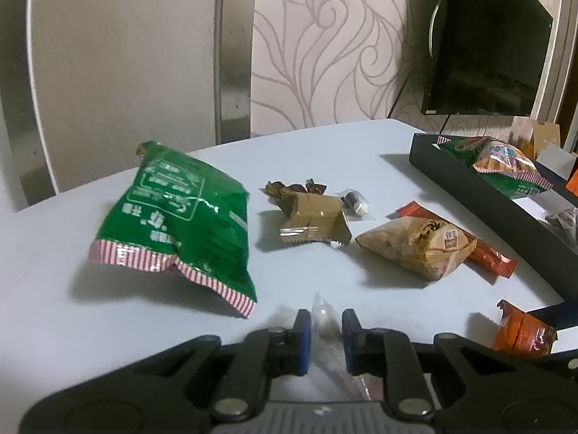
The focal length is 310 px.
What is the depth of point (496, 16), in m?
0.633
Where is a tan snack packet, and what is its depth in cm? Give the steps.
Pixel: (429, 248)
Opposite edges: (403, 267), (427, 219)
Size in the image = sqrt((427 - 403)**2 + (267 - 219)**2) = 54 px
True size ~ 3.8 cm
Depth = focal length * true size / size in the image = 310 * 3.8 / 54 = 21.8 cm
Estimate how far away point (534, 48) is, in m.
0.867
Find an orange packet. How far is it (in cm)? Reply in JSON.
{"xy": [483, 255], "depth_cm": 24.2}
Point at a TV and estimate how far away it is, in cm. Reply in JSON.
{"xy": [486, 67], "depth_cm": 74.4}
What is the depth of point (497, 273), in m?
0.231
